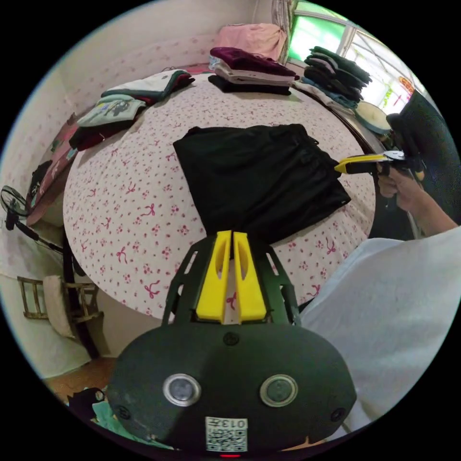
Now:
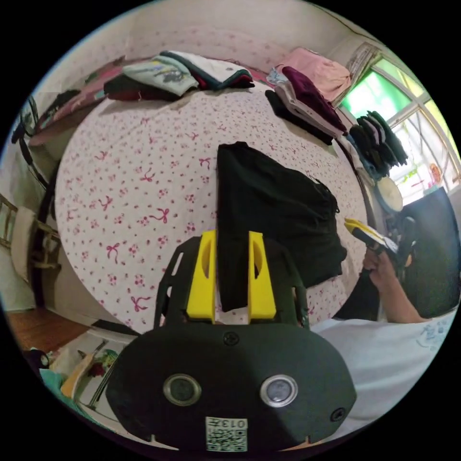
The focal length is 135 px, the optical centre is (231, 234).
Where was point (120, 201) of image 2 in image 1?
[116, 216]
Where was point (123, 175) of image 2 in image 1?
[113, 197]
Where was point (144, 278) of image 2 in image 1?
[150, 265]
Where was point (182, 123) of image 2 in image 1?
[144, 138]
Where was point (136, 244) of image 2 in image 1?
[137, 241]
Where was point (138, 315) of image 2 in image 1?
[154, 301]
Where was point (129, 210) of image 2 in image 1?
[125, 218]
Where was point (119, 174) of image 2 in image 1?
[110, 198]
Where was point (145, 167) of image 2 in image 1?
[127, 183]
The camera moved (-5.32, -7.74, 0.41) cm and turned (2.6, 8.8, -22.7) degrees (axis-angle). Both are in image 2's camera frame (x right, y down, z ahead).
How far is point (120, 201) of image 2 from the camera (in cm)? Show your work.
Same point in image 1: (116, 216)
Lens distortion: too large to triangulate
Depth ~ 20.8 cm
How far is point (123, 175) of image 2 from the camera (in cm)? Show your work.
Same point in image 1: (113, 197)
Lens distortion: too large to triangulate
Depth ~ 21.9 cm
